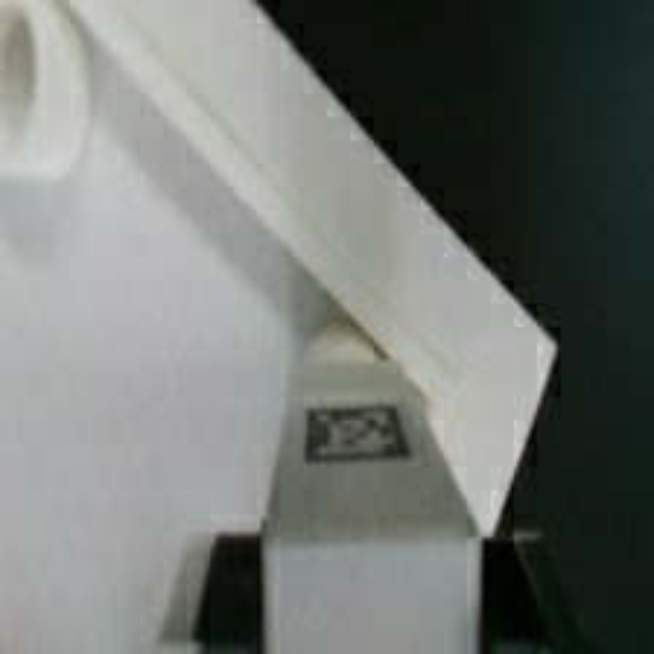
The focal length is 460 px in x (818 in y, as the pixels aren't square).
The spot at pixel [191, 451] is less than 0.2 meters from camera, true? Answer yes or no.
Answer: Yes.
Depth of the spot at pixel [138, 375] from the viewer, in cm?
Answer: 15.6 centimeters.
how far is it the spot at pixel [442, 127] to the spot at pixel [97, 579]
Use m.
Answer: 0.148 meters.
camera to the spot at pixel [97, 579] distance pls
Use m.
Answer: 0.161 meters.
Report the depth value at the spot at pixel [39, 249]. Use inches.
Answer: 6.0 inches.
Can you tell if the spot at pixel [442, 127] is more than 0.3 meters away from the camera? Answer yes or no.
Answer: No.
